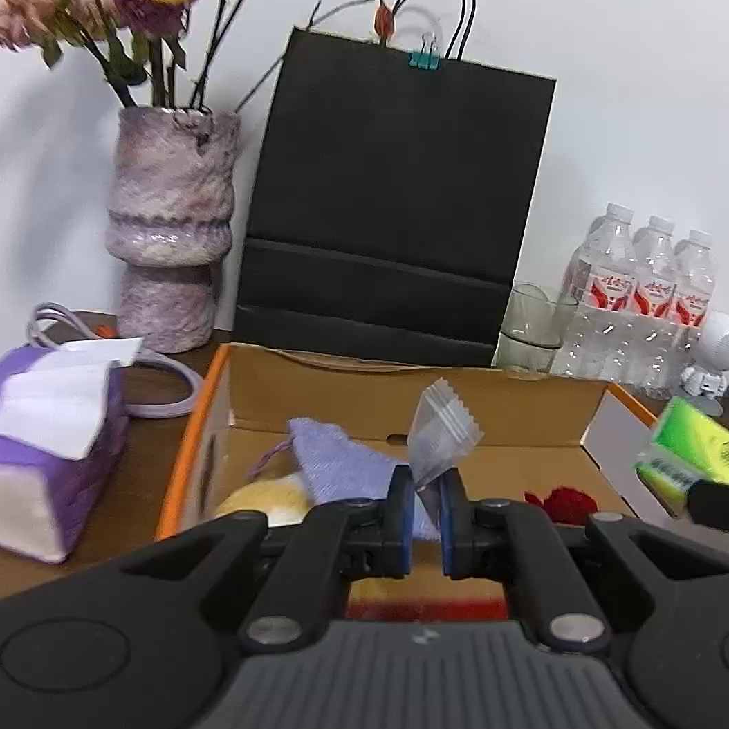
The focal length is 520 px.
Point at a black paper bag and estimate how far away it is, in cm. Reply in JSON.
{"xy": [393, 188], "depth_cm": 45.4}
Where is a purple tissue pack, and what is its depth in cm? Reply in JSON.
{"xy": [1, 491], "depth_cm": 19.1}
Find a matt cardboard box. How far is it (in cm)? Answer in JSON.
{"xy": [551, 431], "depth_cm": 45.6}
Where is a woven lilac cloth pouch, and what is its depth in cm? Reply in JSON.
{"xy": [335, 466], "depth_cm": 27.3}
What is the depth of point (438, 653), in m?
0.055
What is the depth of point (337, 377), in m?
0.398
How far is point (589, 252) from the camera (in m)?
0.582
